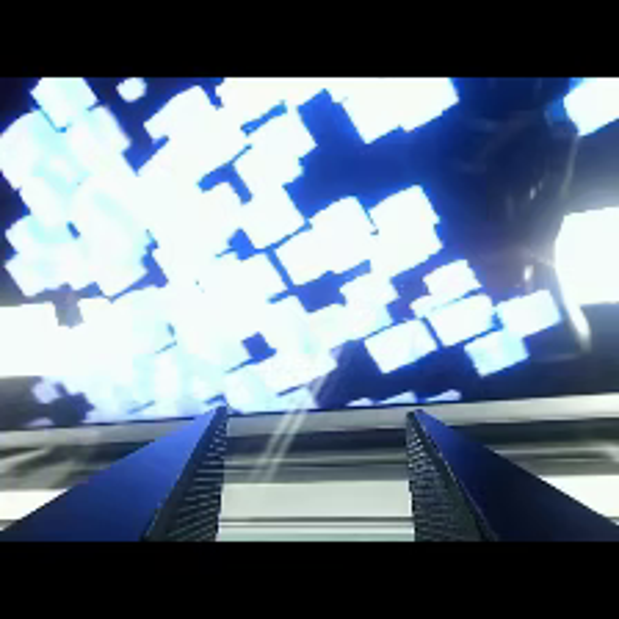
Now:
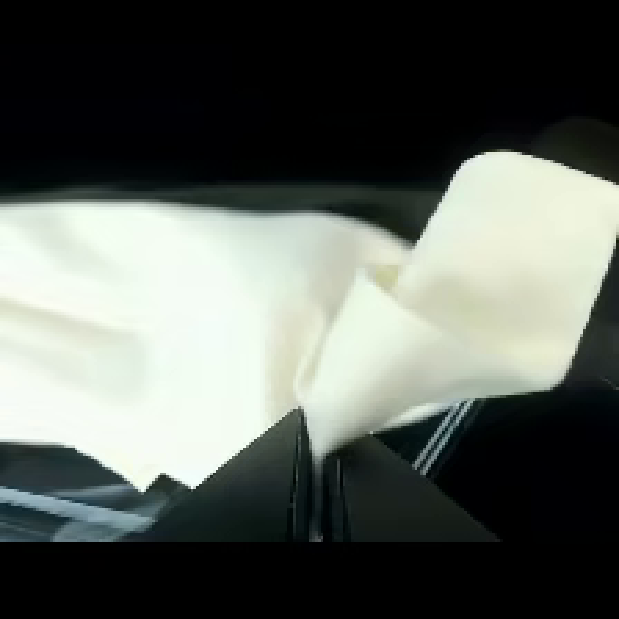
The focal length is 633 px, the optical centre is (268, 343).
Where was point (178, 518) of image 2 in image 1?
on the gripper
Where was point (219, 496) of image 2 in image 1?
on the gripper
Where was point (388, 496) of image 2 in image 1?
on the gripper
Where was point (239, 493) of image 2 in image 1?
on the gripper
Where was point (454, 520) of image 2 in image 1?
on the gripper
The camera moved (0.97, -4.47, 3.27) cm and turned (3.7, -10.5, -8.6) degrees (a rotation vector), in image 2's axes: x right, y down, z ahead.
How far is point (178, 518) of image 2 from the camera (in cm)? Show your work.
In image 1: it moves with the camera, so can't triangulate
Estimated depth ~ 11.1 cm
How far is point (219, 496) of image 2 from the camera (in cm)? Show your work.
In image 1: it moves with the camera, so can't triangulate
Estimated depth ~ 11.9 cm
